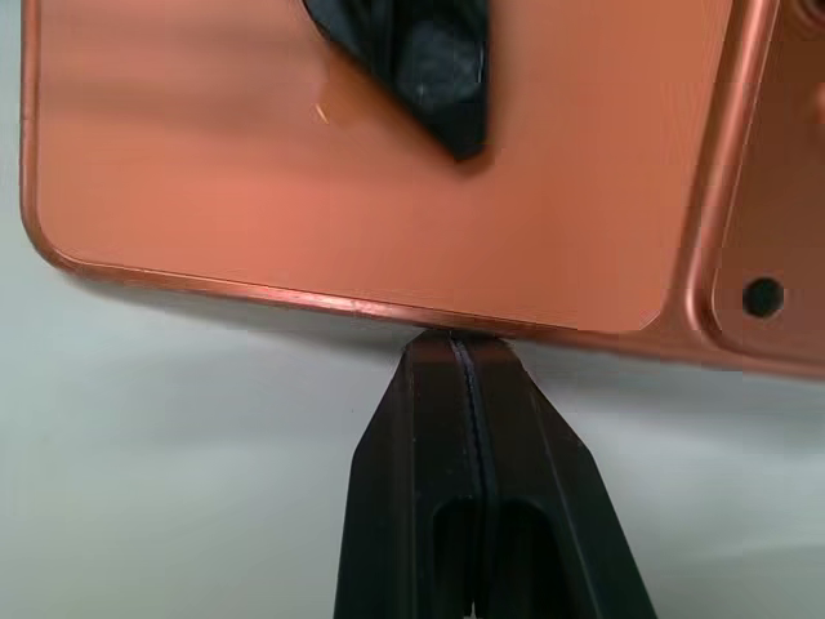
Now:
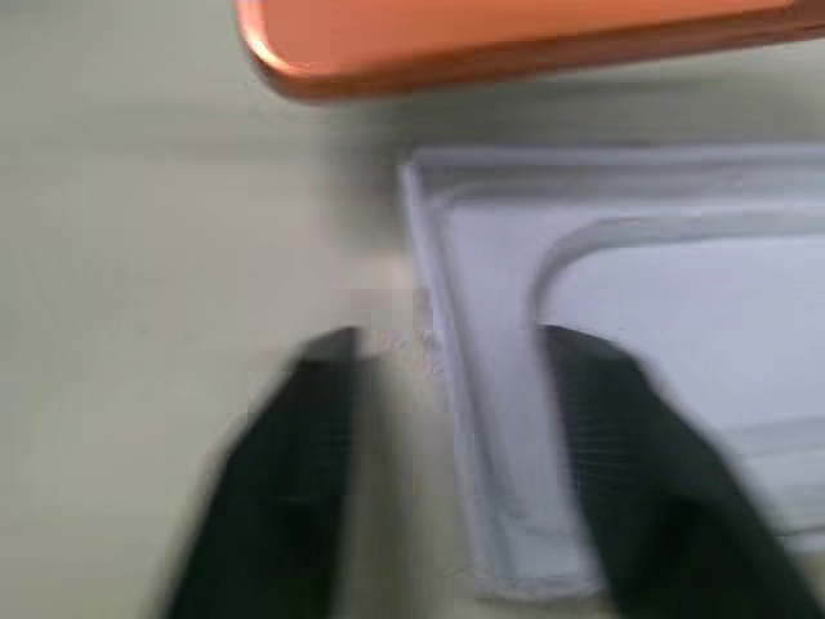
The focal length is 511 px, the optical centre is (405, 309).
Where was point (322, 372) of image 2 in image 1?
on the gripper
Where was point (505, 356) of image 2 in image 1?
out of view
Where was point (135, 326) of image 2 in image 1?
out of view
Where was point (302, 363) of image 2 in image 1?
on the gripper
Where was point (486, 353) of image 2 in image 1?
out of view
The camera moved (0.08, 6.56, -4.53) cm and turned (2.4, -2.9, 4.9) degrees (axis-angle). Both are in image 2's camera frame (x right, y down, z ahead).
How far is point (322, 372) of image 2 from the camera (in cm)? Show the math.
Match in image 1: it moves with the camera, so can't triangulate
Depth ≈ 8.8 cm
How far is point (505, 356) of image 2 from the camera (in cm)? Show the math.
Match in image 1: out of view, so can't triangulate
Depth ≈ 11.1 cm
